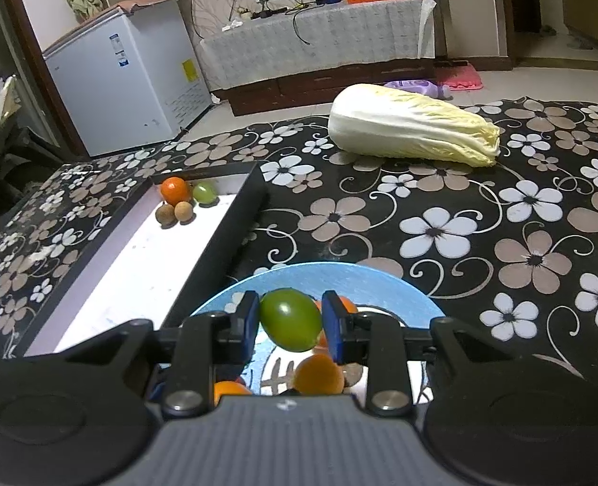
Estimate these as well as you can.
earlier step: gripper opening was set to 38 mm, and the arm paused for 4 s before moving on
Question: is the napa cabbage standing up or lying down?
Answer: lying on its side

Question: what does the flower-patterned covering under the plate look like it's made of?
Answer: it looks like it's made of fabric.

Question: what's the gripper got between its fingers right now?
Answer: it's holding a round green fruit.

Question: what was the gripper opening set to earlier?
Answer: 38 mm

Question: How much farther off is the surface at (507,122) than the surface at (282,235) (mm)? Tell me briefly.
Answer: The surface at (507,122) sits 53 millimetres further back.

